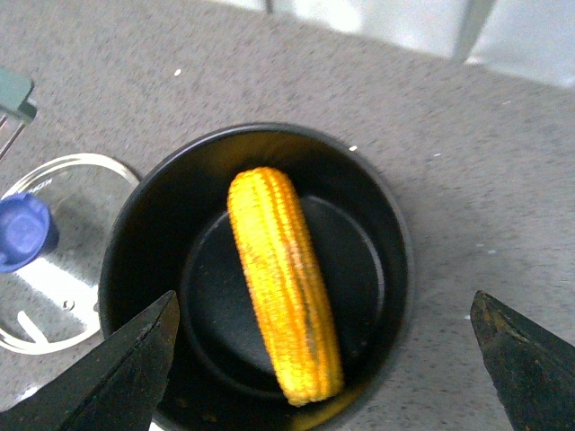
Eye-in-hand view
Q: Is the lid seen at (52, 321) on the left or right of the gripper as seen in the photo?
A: Left.
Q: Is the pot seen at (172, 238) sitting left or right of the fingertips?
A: Left.
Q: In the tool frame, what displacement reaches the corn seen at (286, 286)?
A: 0.9 cm left / 7.4 cm down / 9.1 cm forward.
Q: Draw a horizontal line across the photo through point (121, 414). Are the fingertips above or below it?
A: Above.
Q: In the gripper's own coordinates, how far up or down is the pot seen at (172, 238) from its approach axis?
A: 7.0 cm down.
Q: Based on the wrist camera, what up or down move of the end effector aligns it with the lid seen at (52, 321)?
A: 14.7 cm down.
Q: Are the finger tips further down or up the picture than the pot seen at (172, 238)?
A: Down.
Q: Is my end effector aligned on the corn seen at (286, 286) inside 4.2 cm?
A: No.
